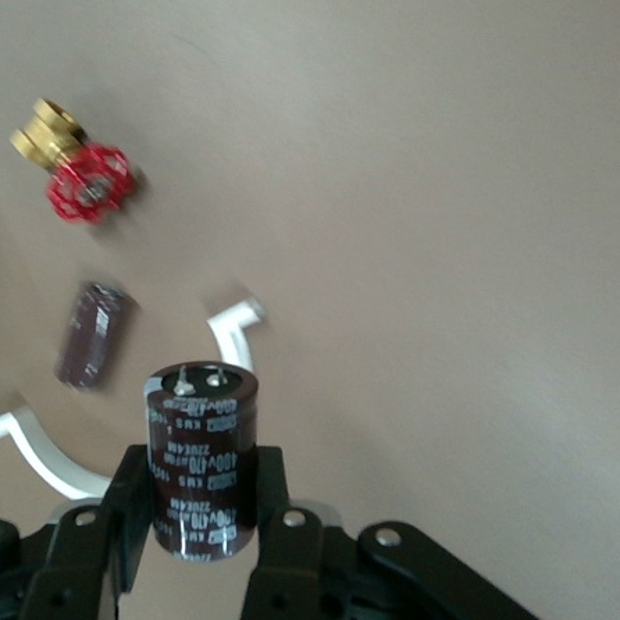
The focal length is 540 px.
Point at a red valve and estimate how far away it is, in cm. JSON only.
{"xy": [86, 186], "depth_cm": 29.9}
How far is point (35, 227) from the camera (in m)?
0.351
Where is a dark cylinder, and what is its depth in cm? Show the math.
Pixel: (91, 335)
Edge pixels: (73, 385), (112, 287)
Size in pixels = sqrt((112 - 73)**2 + (385 - 287)**2) = 105 px
Actual size ~ 6.7 cm
Depth = focal length * actual size / size in pixels = 540 * 6.7 / 105 = 34.5 cm
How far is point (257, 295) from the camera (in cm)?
32.4
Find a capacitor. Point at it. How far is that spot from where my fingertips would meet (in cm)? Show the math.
Where the fingertips would meet: pixel (202, 495), depth ~ 16.4 cm
Capacitor: pixel (200, 460), depth ~ 13.9 cm
Forward = object depth - fingertip depth = 13.9 - 16.4 = -2.5 cm
Right of the fingertips ~ 0.1 cm
Down from the fingertips ~ -1.9 cm
Straight-line distance = sqrt(forward**2 + right**2 + down**2) = sqrt((-2.5)**2 + 0.1**2 + (-1.9)**2) = 3.1 cm
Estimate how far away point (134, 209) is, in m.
0.335
